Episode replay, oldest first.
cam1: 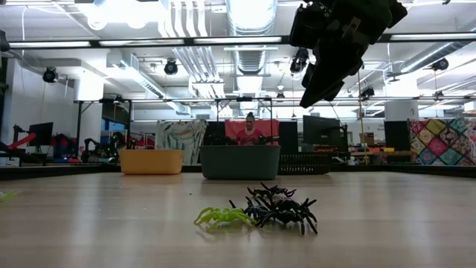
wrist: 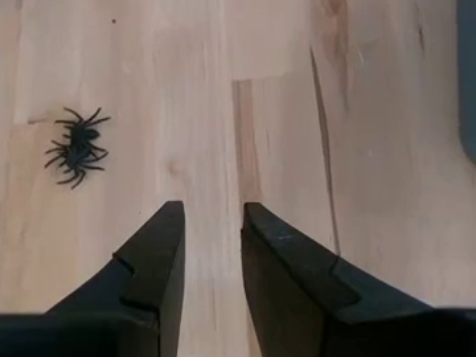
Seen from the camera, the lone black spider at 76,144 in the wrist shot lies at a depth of 23.1 cm.
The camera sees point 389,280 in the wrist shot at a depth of 20.8 cm.
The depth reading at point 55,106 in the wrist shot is 23.8 cm.
